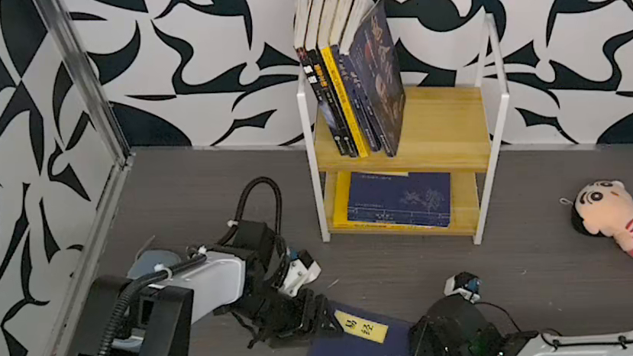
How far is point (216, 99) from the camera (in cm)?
119.5
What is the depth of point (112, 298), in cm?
52.8
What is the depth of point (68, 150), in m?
1.09
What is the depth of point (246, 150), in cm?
122.8
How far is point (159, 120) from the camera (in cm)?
122.6
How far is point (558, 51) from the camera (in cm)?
111.3
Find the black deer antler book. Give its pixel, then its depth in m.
(335, 106), 0.860 m
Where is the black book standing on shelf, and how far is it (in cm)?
(305, 56), 79.8 cm
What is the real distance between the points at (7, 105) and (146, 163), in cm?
37.2
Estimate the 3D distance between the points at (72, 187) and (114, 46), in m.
0.28
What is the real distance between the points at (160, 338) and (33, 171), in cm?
64.1
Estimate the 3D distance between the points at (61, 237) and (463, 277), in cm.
72.1
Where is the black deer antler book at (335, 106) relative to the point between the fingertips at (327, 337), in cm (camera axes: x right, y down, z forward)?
1.7, -35.8, -7.0
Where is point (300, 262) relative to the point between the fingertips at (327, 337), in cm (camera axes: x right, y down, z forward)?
-4.3, -12.2, -1.3
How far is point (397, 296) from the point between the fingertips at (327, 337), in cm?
15.0
